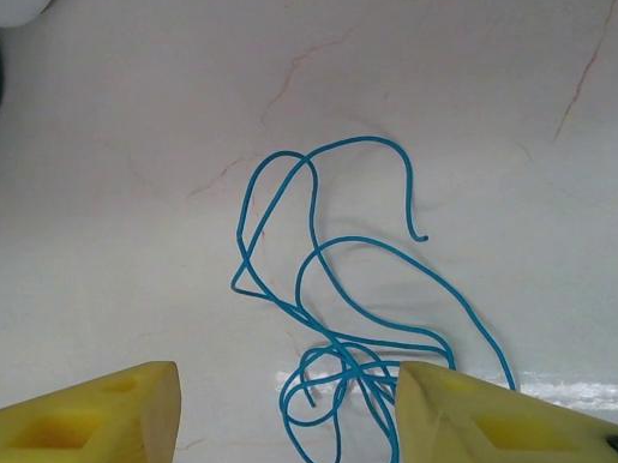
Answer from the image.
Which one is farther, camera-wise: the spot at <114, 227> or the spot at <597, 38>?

spot at <114, 227>

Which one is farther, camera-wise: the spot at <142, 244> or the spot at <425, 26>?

spot at <142, 244>

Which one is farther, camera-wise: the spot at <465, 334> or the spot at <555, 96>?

spot at <465, 334>

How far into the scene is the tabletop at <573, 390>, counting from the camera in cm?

17.2

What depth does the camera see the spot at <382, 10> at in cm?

17.8

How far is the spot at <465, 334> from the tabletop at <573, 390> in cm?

3.9

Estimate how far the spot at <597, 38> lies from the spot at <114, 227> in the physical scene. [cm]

23.4

